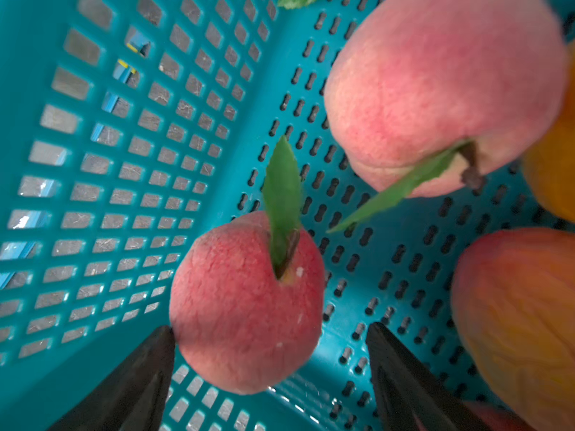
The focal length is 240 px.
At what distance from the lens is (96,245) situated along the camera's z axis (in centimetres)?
10.0

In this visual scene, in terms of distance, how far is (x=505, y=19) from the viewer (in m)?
0.07

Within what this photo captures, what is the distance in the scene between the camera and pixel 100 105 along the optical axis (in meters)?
0.07

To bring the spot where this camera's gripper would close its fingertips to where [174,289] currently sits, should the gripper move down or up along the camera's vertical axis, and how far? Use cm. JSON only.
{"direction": "up", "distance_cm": 2.1}

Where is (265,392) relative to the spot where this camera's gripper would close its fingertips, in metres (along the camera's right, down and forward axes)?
(-0.007, 0.052, 0.052)

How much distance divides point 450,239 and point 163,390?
0.14 meters

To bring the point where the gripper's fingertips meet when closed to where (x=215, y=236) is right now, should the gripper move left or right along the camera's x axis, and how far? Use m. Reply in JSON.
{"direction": "left", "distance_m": 0.022}

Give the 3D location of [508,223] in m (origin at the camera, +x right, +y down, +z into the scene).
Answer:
(0.107, 0.004, 0.127)

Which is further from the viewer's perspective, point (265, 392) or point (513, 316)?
point (265, 392)

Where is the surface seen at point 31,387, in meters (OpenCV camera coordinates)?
(-0.107, 0.067, 0.095)

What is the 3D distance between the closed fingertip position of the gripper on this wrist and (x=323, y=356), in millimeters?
62

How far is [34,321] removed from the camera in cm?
9.1

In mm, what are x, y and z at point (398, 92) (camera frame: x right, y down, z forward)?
(31, -33, 70)

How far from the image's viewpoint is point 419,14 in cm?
6.9

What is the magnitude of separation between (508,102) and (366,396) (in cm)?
14.4

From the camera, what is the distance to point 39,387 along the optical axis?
96 mm

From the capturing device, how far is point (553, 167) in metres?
0.10

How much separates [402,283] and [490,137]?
0.09 meters

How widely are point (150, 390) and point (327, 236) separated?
0.10 meters

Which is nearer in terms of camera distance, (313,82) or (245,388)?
(245,388)

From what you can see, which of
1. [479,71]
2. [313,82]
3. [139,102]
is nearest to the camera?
[479,71]

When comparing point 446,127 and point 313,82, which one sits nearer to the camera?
point 446,127

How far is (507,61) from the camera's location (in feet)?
0.21

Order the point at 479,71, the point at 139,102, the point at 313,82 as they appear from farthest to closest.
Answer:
the point at 313,82, the point at 139,102, the point at 479,71

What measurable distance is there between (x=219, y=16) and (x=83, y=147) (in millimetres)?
74

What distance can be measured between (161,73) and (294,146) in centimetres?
7.6

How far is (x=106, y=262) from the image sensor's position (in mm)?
106
